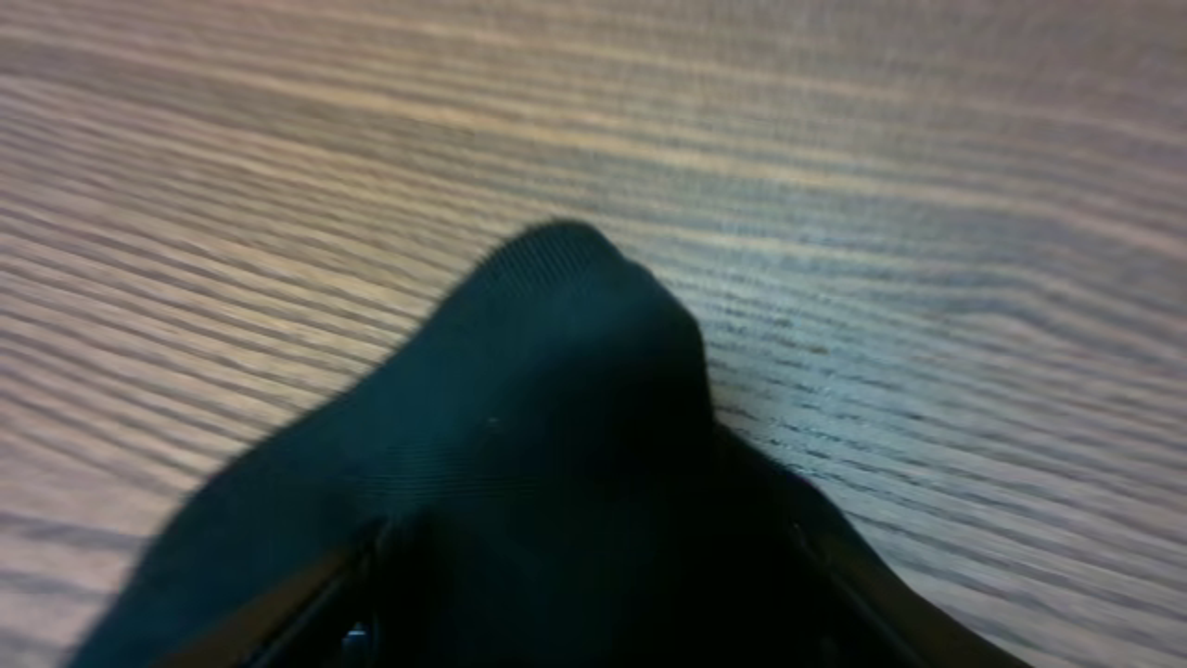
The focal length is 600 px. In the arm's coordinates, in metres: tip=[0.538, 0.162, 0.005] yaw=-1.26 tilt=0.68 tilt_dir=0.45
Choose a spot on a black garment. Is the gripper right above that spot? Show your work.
Black garment: at (607, 544)
Spot straight below the gripper: (594, 545)
Offset right in the image ≈ 0.002 m
Offset up in the image ≈ 0.000 m
Image right, in the arm's axes = (cos(yaw), sin(yaw)) = (cos(-1.26), sin(-1.26)) = (0.306, -0.952)
Image up, in the arm's axes = (-sin(yaw), cos(yaw)) = (0.952, 0.306)
Move = offset right · image right + offset up · image up = 0.002 · (0.306, -0.952) + 0.000 · (0.952, 0.306) = (0.001, -0.002) m
New position = tip + move = (0.538, 0.162) + (0.001, -0.002) = (0.539, 0.160) m
Length of the move = √(0.001² + (-0.002)²) = 0.002 m
Lined up (within 0.02 m)? 0.002 < 0.02, so yes
